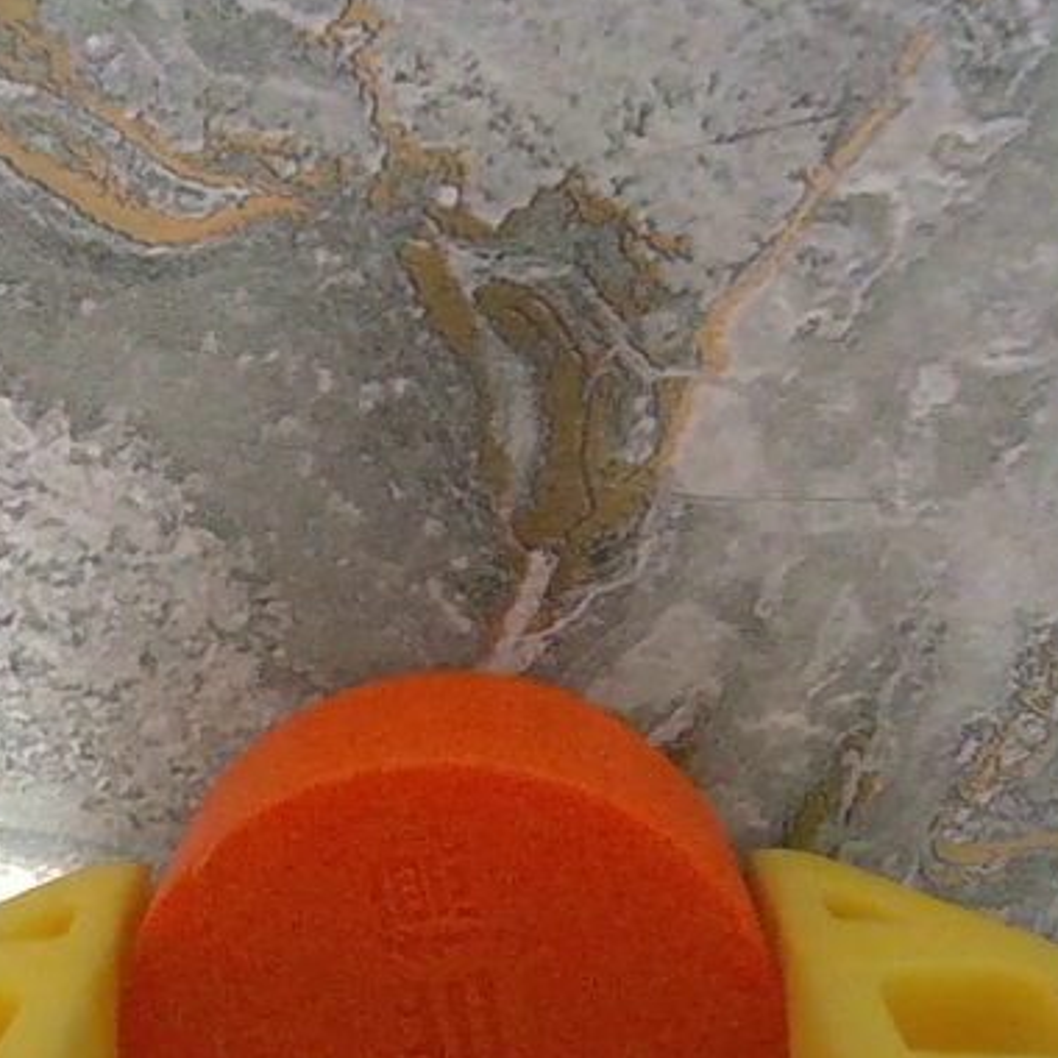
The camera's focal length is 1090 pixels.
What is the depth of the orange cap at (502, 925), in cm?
7.8
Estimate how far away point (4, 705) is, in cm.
9.7
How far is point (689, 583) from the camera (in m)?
0.091
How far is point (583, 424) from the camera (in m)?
0.089
